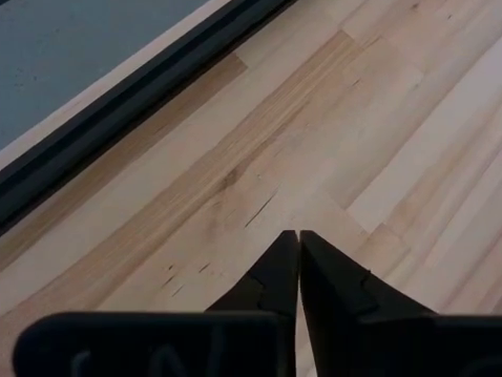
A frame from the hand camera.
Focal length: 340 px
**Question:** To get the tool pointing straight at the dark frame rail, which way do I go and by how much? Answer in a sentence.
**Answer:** Adjust 116 millimetres to the left and 18 millimetres up.

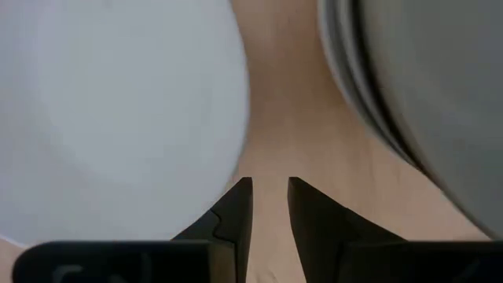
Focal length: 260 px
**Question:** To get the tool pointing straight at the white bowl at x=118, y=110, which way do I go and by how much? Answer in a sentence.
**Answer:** Adjust 93 millimetres to the left and 19 millimetres up.

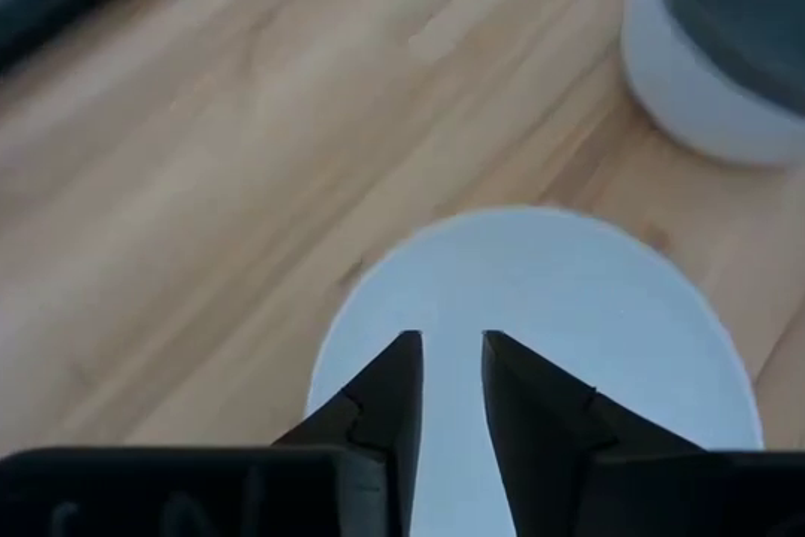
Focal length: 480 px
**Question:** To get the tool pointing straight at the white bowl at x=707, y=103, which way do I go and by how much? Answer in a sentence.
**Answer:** Adjust 134 millimetres to the right and 54 millimetres up.

